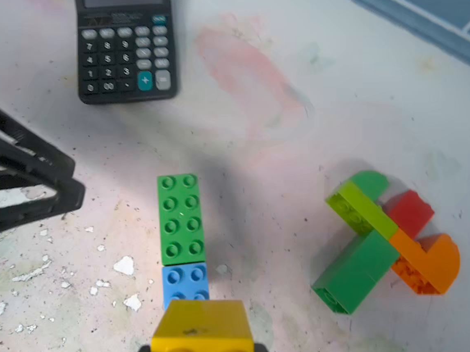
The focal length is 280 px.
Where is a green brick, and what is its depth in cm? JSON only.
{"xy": [179, 192], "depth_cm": 21.4}
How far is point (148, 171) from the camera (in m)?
0.326
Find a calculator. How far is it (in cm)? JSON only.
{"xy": [127, 65], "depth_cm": 34.7}
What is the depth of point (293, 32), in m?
0.396
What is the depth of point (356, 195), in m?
0.289
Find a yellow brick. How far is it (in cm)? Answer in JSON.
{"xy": [201, 342], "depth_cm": 8.2}
